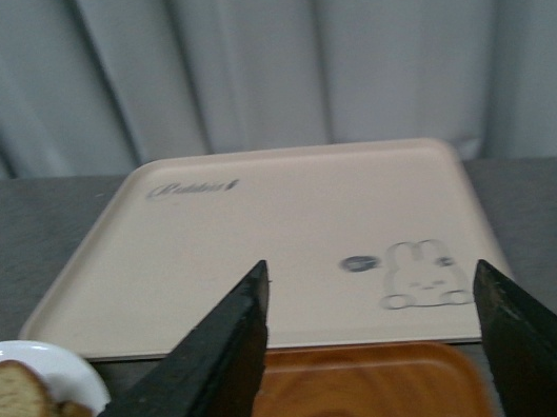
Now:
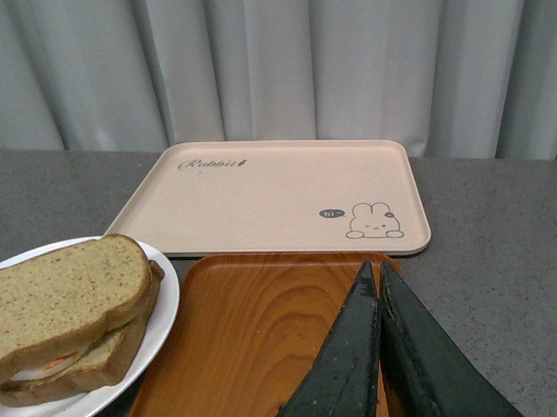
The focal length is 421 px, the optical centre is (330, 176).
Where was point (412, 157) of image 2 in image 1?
[464, 161]
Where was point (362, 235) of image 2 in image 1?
[409, 302]
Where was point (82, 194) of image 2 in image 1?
[18, 247]
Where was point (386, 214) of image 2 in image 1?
[442, 260]
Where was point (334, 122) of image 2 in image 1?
[352, 120]
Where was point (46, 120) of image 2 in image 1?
out of view
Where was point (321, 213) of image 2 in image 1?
[344, 263]
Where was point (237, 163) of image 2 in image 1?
[225, 186]
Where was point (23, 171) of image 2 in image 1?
out of view
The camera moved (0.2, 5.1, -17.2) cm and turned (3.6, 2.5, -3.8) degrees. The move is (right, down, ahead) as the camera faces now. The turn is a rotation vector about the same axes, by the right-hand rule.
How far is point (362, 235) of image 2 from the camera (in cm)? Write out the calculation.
In image 1: (409, 302)
Lens distortion: small
Corrected for the turn = (409, 302) rotated by (-3.6, -2.5, 3.8) degrees = (382, 335)
Shift in y = 335 - 235 = 100 px
Pixels from centre = 335 - 176 = 159 px
Depth = (focal length * move down - pixels from centre * move ahead) / shift = (421 * 5.1 - 159 * (-17.2)) / 100 = (2147.1 - (-2734.8)) / 100 = 4881.9 / 100 = 48.8 cm
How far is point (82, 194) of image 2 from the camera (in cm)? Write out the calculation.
In image 1: (18, 247)
Lens distortion: small
Corrected for the turn = (18, 247) rotated by (-3.6, -2.5, 3.8) degrees = (-20, 255)
Shift in x = -20 - 82 = -102 px
Pixels from centre = -20 - 330 = -350 px
Depth = (focal length * move right - pixels from centre * move ahead) / shift = (421 * 0.2 - (-350) * (-17.2)) / (-102) = (84.2 - 6020) / (-102) = -5935.8 / (-102) = 58.2 cm
